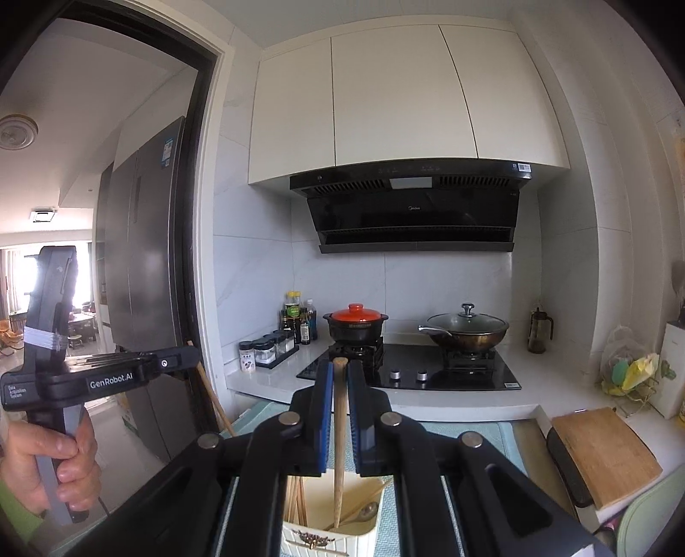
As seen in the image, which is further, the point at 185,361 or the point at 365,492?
the point at 365,492

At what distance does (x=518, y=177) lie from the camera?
66.4cm

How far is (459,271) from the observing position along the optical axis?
1107 mm

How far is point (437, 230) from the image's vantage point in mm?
1017

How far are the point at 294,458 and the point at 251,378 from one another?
34.60 inches

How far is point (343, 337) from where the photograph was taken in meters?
0.969

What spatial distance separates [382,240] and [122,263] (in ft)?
4.230

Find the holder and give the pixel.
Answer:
[330,536]

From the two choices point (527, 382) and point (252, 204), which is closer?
point (527, 382)

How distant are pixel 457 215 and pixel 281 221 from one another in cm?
81.3

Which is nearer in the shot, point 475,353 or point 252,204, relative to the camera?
point 475,353

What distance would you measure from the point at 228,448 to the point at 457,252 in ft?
3.964

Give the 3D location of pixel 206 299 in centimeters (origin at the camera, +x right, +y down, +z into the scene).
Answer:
(-43.0, 0.9, 78.8)

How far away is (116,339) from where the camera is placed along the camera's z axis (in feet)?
3.702

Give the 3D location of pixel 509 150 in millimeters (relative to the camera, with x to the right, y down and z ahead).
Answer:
(573, -488, 642)

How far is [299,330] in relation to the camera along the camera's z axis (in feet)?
4.077

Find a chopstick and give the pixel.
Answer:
(339, 450)

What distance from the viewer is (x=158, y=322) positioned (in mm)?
898

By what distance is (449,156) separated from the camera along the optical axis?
0.717 m
